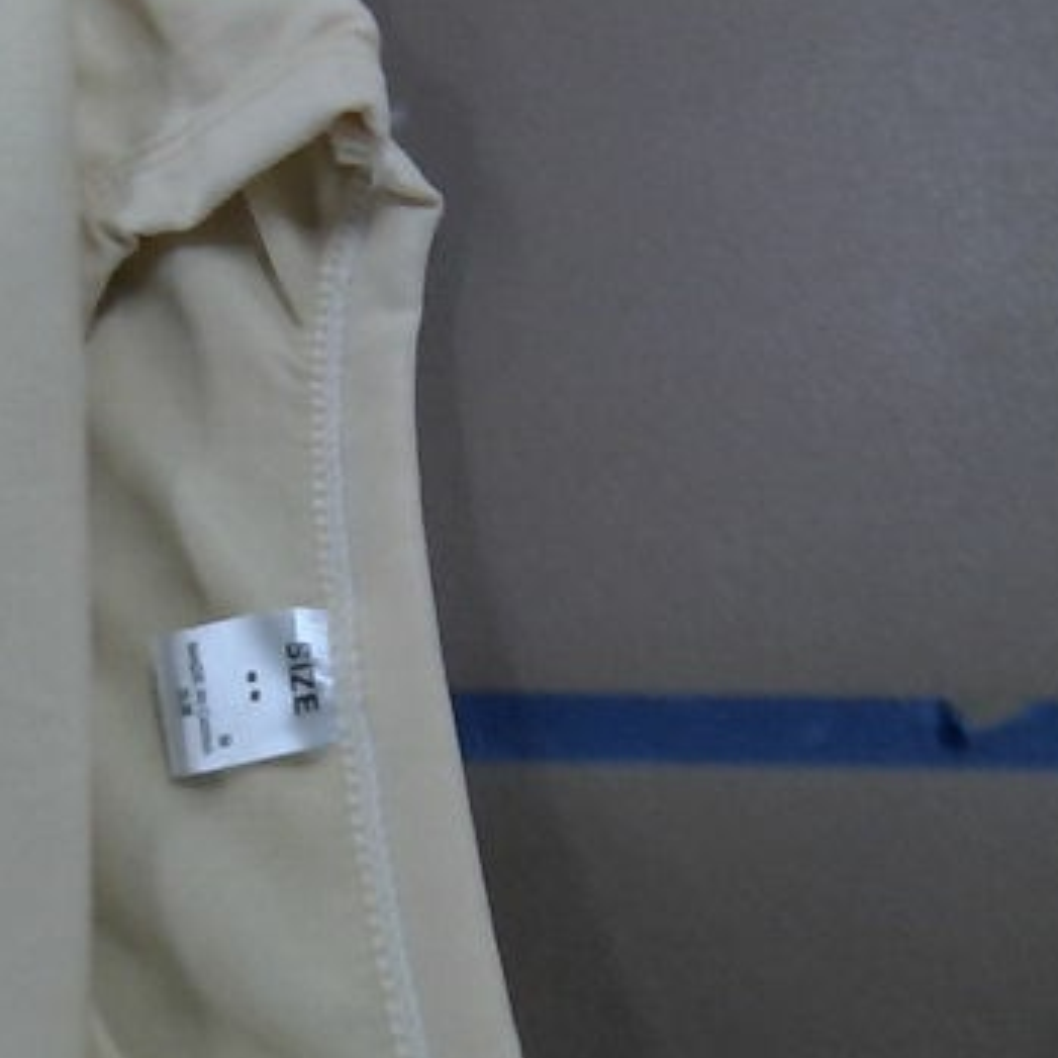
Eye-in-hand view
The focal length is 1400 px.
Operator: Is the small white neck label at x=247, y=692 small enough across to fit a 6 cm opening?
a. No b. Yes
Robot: b
